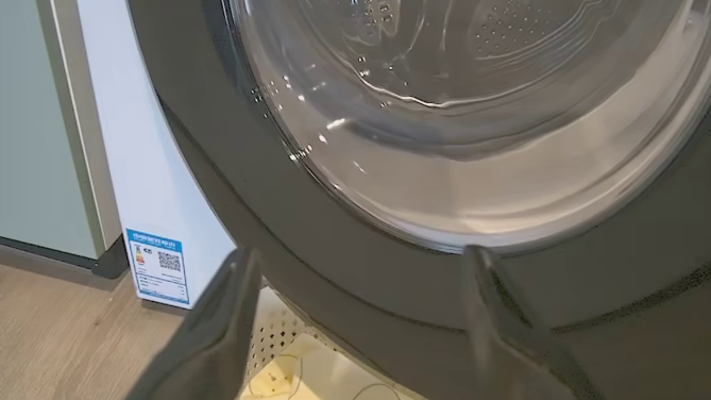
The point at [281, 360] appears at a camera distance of 54 centimetres.
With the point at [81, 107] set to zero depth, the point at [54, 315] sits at 17 centimetres.
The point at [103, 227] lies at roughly 60 centimetres from the camera.
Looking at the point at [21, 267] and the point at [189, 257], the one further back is the point at [21, 267].
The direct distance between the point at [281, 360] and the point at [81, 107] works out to 32 centimetres.
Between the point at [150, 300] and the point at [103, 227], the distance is 12 centimetres.
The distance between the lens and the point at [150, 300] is 67 centimetres.
